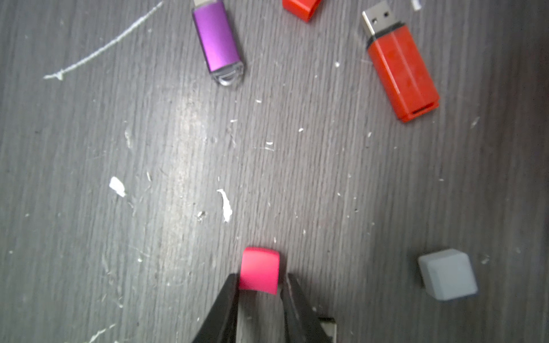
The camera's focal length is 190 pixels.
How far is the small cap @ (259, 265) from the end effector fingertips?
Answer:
1.3 cm.
